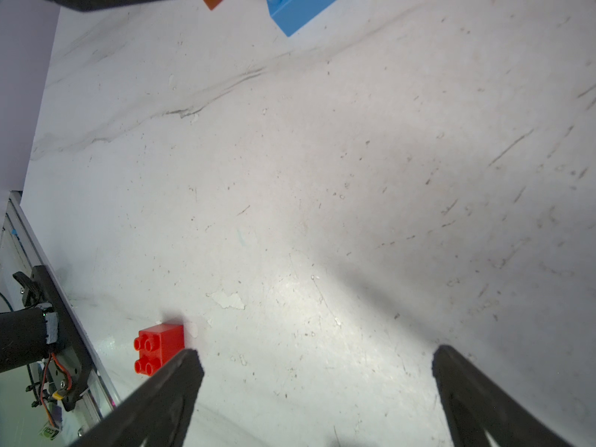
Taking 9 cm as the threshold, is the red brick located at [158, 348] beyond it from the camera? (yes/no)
yes
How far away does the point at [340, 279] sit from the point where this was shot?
Maybe 14.4 cm.
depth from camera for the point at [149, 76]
The camera is 26.0 cm from the point at [149, 76].
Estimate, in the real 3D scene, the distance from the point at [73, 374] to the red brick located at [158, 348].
I get 19.9 cm.
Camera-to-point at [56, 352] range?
Around 33.5 cm.
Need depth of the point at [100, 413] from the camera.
The camera is 29.6 cm from the point at [100, 413].
